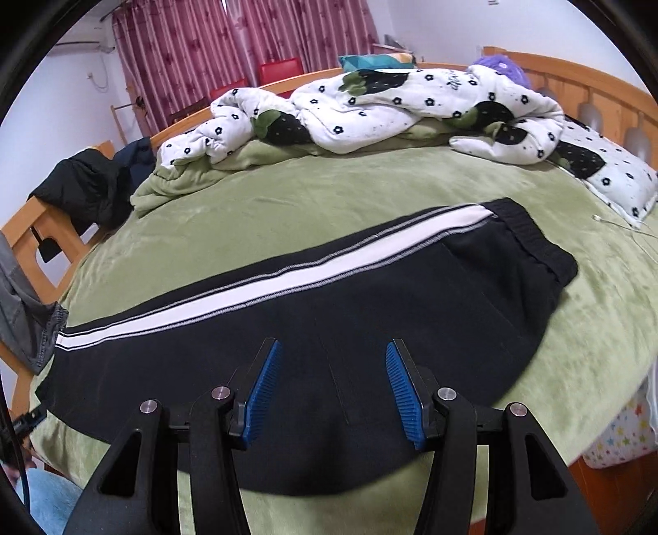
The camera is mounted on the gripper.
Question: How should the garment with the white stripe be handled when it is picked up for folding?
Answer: It should be grasped gently by its edge and lifted slowly so that the fabric does not bunch up or snag.

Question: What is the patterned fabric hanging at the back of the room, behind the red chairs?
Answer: A pair of curtains.

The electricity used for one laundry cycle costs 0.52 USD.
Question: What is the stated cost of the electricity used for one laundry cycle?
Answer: The stated cost is 0.52 USD.

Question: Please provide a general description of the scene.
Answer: A gripper with blue-padded jaws is positioned over a bed with a wooden frame and a green cover. A black garment with a white stripe lies flat on the bed, and a rumpled white quilt with dark spots rests behind it. Patterned curtains and red chairs are visible in the background.

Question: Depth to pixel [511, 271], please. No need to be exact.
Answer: approx. 8 inches

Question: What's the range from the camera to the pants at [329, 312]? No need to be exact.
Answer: approx. 10 inches

